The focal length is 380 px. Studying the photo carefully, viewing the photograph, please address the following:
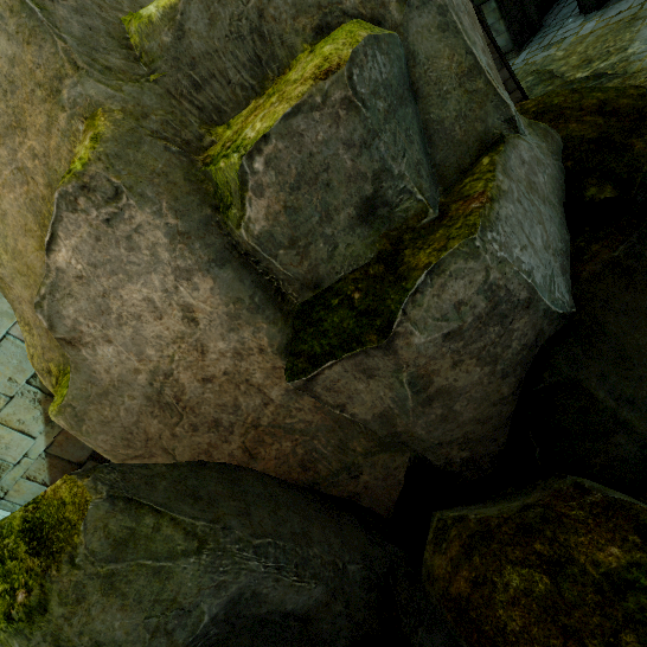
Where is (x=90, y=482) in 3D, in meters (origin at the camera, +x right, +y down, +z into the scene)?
(-1.54, 1.06, 2.55)

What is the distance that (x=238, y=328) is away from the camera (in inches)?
130

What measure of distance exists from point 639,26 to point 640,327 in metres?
13.6

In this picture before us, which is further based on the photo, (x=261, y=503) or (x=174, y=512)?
(x=261, y=503)

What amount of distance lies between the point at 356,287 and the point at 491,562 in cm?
225

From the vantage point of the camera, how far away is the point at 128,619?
2.34 meters

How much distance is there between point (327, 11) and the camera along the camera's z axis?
3124 millimetres

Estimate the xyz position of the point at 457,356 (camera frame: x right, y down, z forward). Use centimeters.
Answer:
(105, 26, 292)

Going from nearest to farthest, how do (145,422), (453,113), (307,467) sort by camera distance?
(453,113)
(145,422)
(307,467)

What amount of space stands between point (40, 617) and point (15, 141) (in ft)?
11.6

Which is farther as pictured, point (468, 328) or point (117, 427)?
point (117, 427)

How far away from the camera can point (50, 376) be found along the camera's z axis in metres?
4.10

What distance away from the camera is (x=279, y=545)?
110 inches

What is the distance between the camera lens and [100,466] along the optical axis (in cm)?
280

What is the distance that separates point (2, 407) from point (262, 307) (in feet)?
15.6

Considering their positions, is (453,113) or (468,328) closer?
(468,328)

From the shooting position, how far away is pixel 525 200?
3168 mm

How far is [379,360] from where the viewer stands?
2891mm

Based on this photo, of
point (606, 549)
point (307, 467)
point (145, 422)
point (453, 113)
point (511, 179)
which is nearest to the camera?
point (606, 549)

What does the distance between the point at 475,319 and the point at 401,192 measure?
1.13 metres

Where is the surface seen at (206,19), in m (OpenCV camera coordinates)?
(-0.94, -2.46, 3.13)

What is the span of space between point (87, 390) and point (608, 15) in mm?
18601

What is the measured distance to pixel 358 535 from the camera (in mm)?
3606
